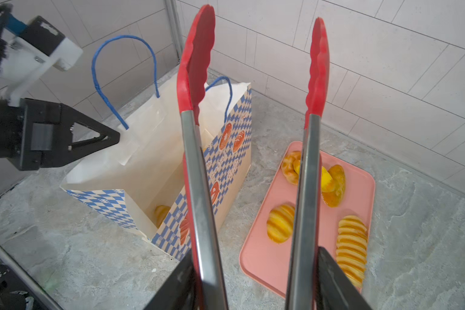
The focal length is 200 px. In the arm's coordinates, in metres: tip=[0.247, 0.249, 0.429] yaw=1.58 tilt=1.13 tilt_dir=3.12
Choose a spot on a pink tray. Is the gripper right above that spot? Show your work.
Pink tray: pixel (265, 257)
Spot straight below the gripper: (240, 301)
Offset right in the picture ≈ 0.054 m
Offset up in the picture ≈ 0.075 m
Picture right, in the arm's axes = (cos(yaw), sin(yaw)) = (cos(1.58), sin(1.58)) = (-0.009, 1.000)
Picture up, in the arm's axes = (-sin(yaw), cos(yaw)) = (-1.000, -0.009)
Move = offset right · picture right + offset up · picture up = 0.054 · (-0.009, 1.000) + 0.075 · (-1.000, -0.009) = (-0.075, 0.053) m
Target = tip + move = (0.247, 0.249) + (-0.075, 0.053) = (0.172, 0.302) m
Length of the move = √((-0.075)² + 0.053²) = 0.092 m
Lined up (within 0.02 m)? 0.092 ≥ 0.02, so no
